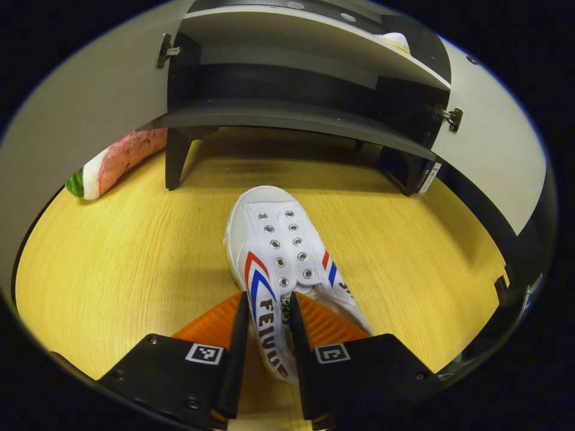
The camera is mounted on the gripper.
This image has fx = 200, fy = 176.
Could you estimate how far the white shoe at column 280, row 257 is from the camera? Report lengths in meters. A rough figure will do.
0.15 meters.

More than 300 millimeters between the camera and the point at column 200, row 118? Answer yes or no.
no

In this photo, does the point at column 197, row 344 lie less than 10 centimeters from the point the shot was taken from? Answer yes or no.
yes

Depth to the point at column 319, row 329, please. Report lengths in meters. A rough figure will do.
Estimated at 0.09 meters.

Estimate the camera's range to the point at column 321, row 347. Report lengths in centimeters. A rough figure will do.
6 centimeters.

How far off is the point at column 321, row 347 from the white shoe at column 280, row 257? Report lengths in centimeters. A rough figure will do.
Approximately 9 centimeters.

